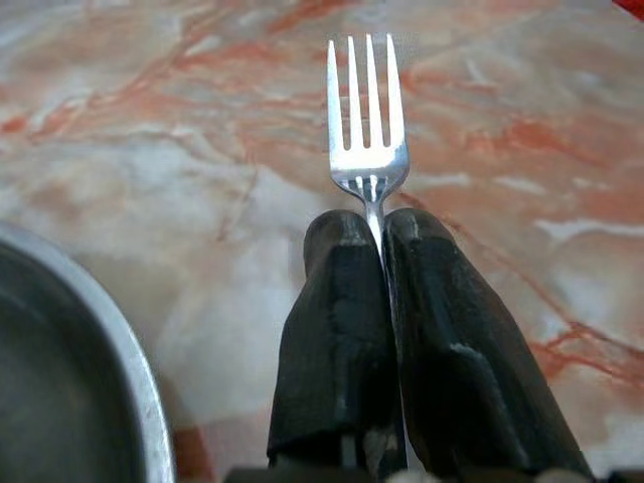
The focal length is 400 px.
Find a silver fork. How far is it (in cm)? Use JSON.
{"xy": [369, 171], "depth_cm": 12.8}
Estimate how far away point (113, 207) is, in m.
0.169
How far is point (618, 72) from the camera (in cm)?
27.7
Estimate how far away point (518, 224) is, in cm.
17.5
